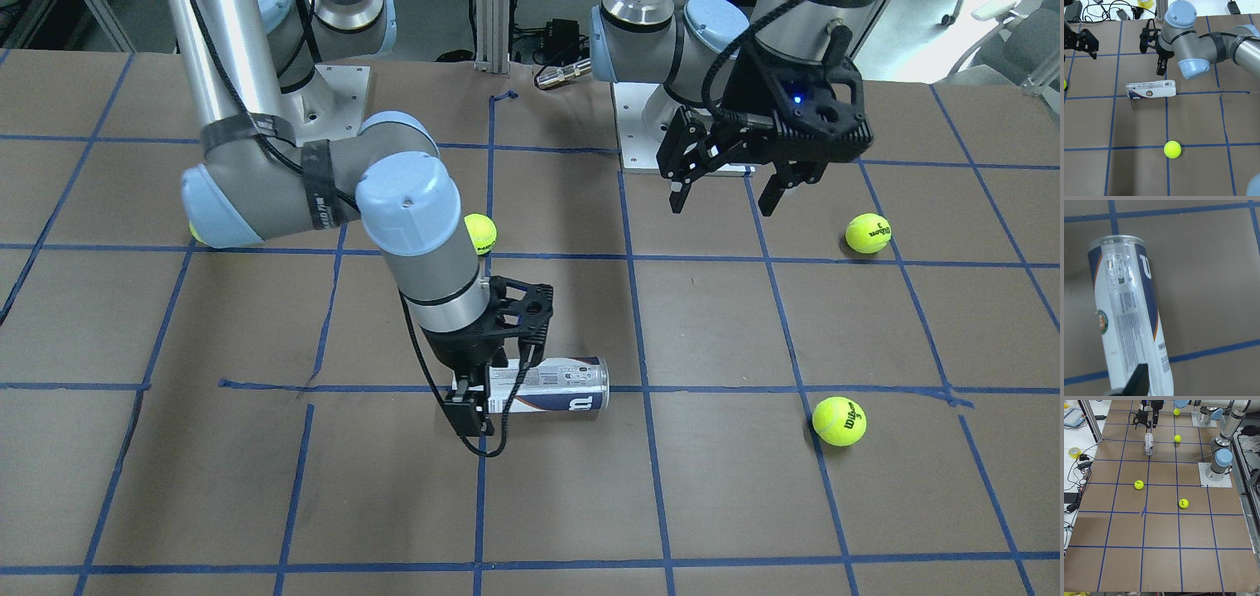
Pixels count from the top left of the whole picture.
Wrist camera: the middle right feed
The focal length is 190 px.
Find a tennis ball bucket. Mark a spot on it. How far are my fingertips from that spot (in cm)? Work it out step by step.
Where the fingertips would meet: pixel (1205, 367), depth ≈ 16.0 cm
Tennis ball bucket: pixel (1129, 330), depth ≈ 21.2 cm
Ahead = object depth - fingertip depth = 21.2 - 16.0 = 5.2 cm
Right of the fingertips ≈ -8.1 cm
Down from the fingertips ≈ -2.2 cm
Straight-line distance = √(ahead² + right² + down²) = √(5.2² + (-8.1)² + (-2.2)²) = 9.9 cm
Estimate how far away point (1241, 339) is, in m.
0.307
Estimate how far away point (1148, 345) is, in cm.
21.6
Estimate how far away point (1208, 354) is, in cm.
29.6
